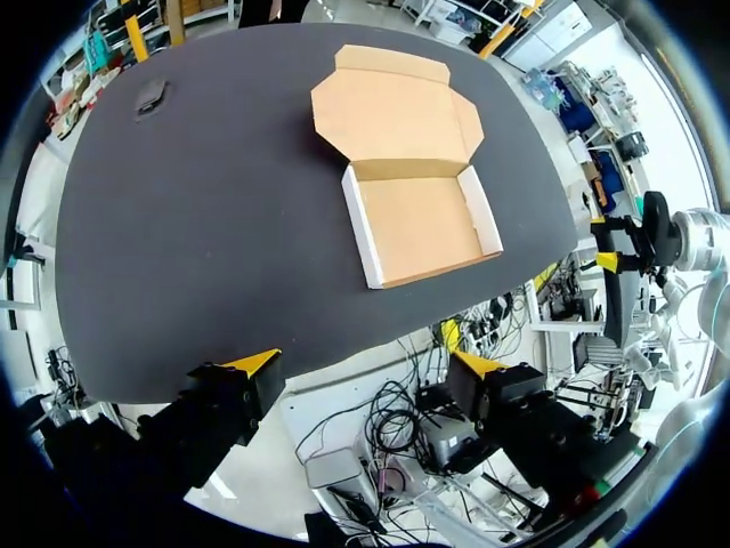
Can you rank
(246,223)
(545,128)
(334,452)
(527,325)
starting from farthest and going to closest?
(545,128)
(527,325)
(334,452)
(246,223)

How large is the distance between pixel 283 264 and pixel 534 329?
1.751 metres

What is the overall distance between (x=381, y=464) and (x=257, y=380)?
1101 mm

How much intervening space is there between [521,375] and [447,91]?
1.272 ft

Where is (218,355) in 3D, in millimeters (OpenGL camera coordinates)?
(-167, -99, -220)

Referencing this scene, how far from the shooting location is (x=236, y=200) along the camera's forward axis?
0.815 feet

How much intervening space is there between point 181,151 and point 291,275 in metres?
0.242

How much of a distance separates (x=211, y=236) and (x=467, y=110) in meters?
0.401

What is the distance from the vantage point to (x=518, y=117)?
484mm

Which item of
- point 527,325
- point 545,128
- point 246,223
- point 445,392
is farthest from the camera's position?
point 545,128

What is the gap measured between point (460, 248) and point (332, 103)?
25.9cm

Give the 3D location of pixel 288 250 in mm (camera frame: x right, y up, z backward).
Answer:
(-89, 19, -261)

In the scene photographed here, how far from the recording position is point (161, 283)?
0.207 m

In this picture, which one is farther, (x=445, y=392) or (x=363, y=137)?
(x=445, y=392)

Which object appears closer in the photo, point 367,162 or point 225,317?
point 225,317

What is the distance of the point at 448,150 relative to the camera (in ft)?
0.975

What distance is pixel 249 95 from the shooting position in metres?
0.267

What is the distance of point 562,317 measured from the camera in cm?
137.7

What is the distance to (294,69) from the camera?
29.6cm

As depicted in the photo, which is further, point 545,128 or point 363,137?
point 545,128

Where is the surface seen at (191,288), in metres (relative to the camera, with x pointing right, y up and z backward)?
(-0.200, -0.023, -0.220)

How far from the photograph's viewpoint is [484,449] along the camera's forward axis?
68.0 centimetres

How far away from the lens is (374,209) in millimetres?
297
